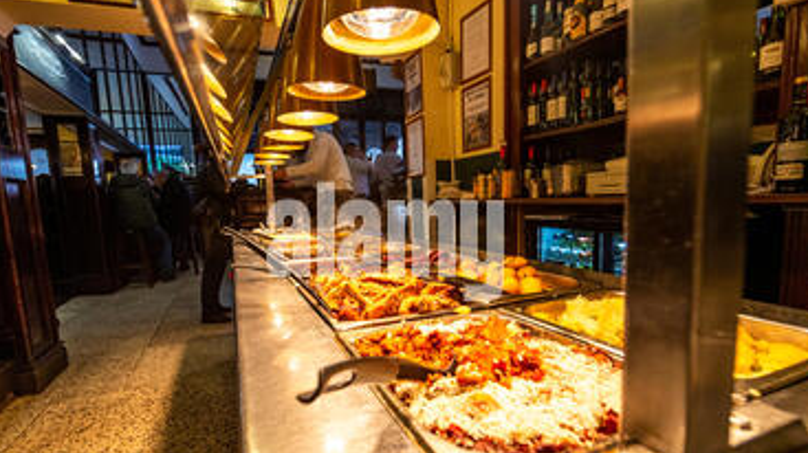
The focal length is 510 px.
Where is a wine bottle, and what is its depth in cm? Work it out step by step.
Pixel: (800, 141)
Edge pixels: (793, 192), (806, 78)
Span in the image = sqrt((806 - 793)**2 + (192 - 78)**2) = 115 px
Real span ~ 28.6 cm
Depth = focal length * real span / span in the image = 510 * 28.6 / 115 = 126.8 cm
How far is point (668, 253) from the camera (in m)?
0.42
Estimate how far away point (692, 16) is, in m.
0.40
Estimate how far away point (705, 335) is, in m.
0.42
